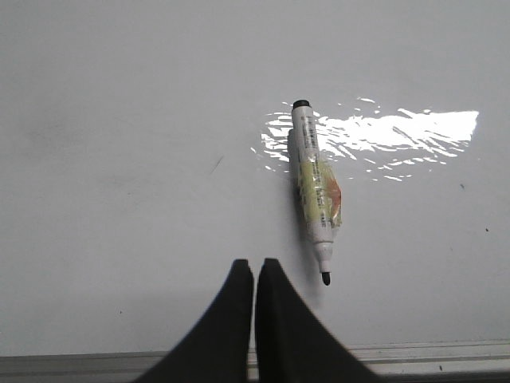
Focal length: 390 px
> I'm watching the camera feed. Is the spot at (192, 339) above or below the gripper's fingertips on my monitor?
below
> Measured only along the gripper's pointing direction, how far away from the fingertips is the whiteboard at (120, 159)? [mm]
184 millimetres
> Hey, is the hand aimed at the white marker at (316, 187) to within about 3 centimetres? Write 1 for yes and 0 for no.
0
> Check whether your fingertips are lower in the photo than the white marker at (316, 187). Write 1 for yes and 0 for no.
1
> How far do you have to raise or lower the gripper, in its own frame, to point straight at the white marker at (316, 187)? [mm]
down: 27 millimetres
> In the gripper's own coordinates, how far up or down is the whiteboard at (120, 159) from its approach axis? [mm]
down: 20 millimetres
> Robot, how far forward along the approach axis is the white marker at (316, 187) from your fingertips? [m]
0.143 metres
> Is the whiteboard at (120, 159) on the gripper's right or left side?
left
